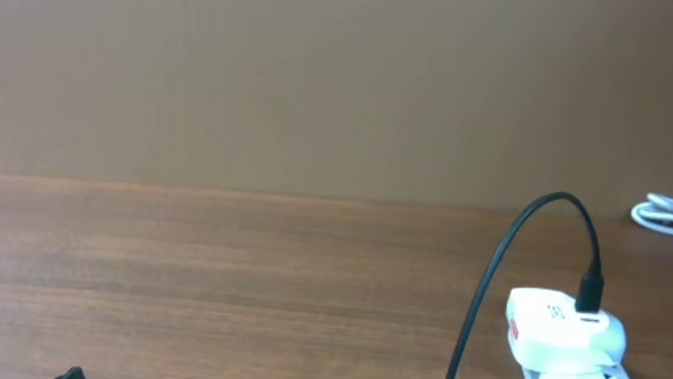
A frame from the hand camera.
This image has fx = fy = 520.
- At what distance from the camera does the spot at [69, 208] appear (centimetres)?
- 57.3 cm.
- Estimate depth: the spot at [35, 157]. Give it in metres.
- 0.642 m.
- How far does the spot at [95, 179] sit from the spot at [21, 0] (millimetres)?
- 211 mm.
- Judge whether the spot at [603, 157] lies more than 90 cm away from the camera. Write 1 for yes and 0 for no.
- 0
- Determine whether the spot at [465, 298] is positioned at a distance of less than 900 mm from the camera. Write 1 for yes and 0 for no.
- 1
